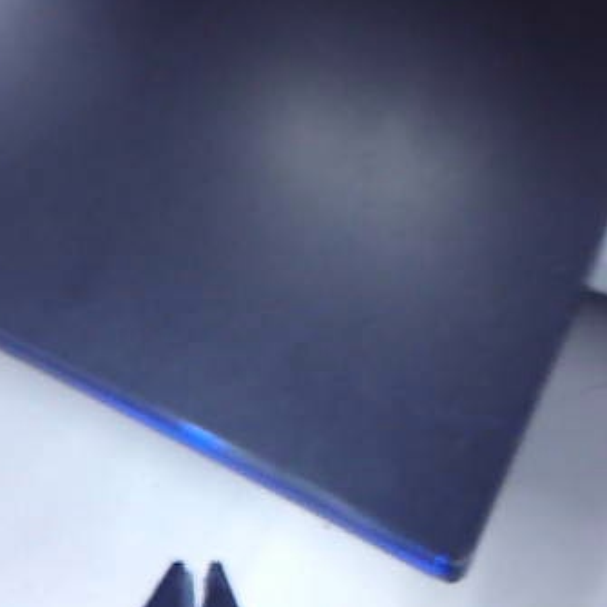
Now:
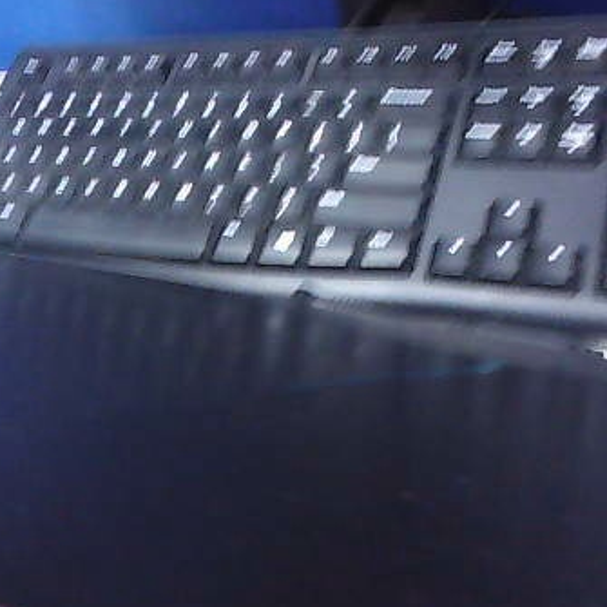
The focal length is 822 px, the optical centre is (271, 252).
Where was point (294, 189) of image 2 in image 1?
out of view
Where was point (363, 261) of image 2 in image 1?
out of view
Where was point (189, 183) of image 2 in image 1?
out of view
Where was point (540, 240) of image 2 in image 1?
out of view
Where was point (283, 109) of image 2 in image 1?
out of view
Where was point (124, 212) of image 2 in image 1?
out of view
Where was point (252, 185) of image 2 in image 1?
out of view
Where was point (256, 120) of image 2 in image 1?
out of view
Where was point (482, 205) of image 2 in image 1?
out of view
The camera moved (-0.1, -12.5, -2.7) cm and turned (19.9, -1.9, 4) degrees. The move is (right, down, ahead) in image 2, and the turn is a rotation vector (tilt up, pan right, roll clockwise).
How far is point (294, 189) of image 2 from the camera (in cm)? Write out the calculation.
In image 1: out of view, so can't triangulate
Depth ≈ 38.0 cm
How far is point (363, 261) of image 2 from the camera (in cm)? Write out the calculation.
In image 1: out of view, so can't triangulate
Depth ≈ 34.6 cm
